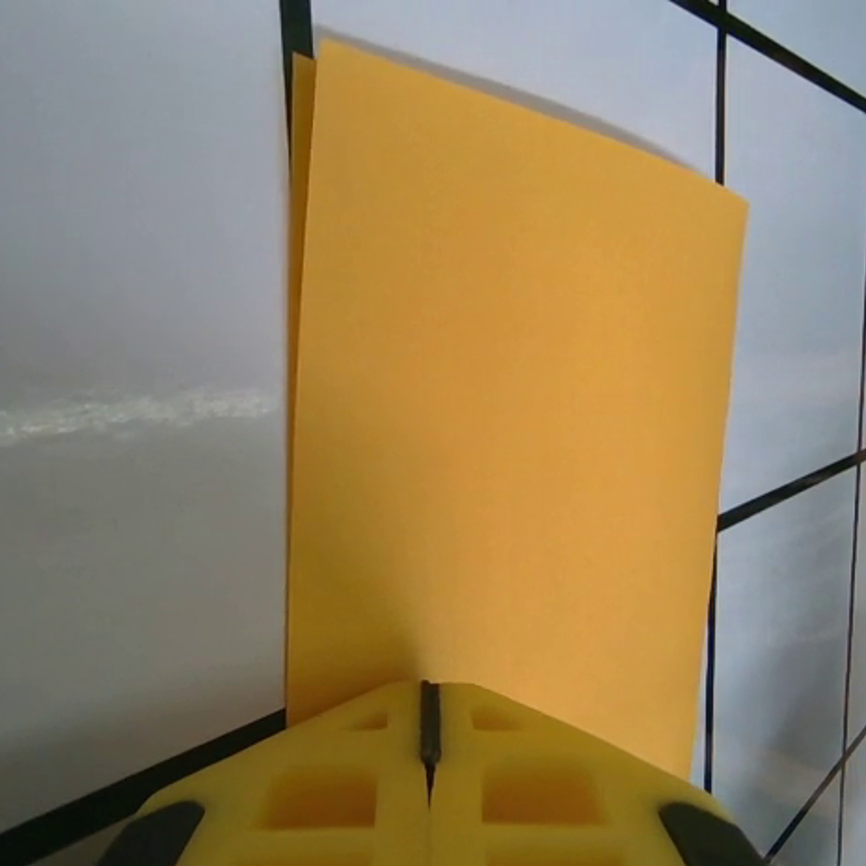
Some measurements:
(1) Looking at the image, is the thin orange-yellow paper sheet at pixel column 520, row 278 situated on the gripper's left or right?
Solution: right
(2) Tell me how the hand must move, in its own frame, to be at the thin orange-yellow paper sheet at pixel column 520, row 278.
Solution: right 0.013 m; up 0.048 m; forward 0.035 m
